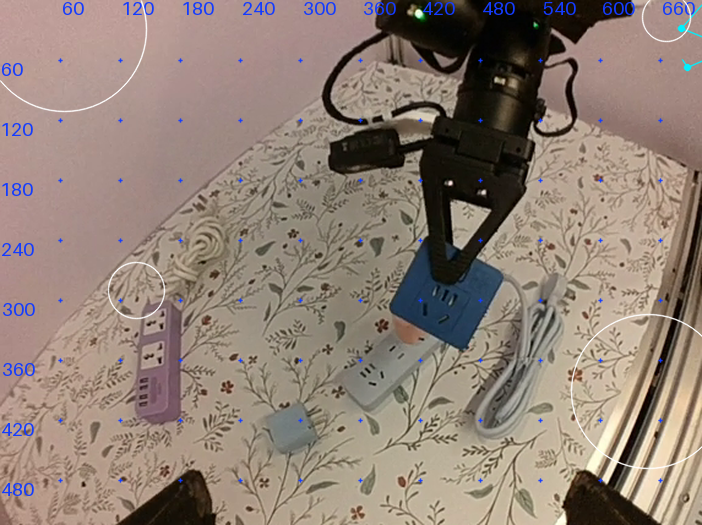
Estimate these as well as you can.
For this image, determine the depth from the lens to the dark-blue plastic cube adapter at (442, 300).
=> Roughly 10.6 inches.
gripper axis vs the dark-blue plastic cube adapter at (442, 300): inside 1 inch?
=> No.
